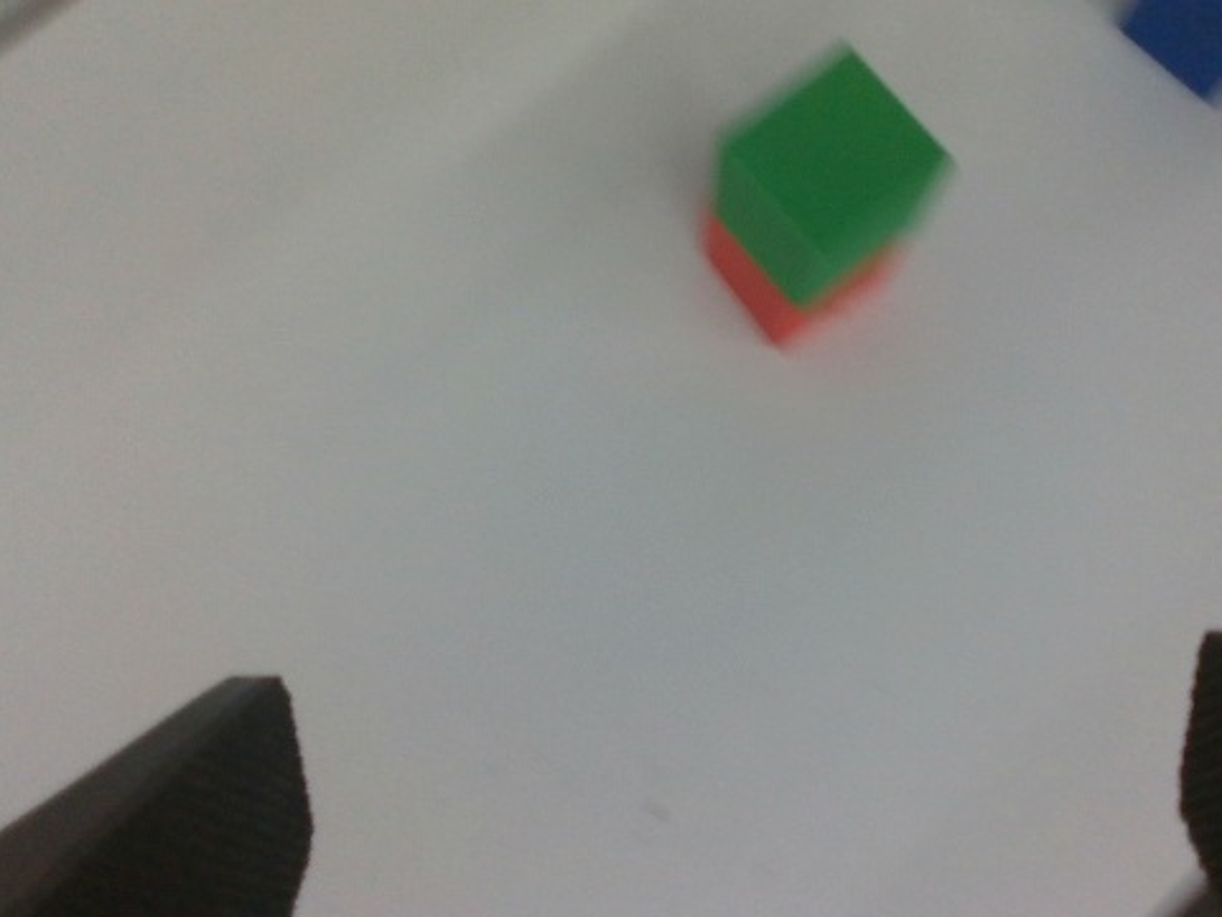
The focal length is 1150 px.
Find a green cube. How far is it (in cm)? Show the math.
Pixel: (833, 164)
Opposite edges: (741, 246), (904, 107)
Span in pixels = √((904 − 741)² + (246 − 107)²) = 214 px
Real span ≈ 6.9 cm
Distance from the camera = focal length × real span ÷ span in pixels = 1150 × 6.9 ÷ 214 = 37.1 cm
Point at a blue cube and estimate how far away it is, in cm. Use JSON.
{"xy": [1202, 36], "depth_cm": 44.0}
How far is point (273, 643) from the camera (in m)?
0.407
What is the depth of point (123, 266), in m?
0.440
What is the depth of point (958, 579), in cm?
41.7
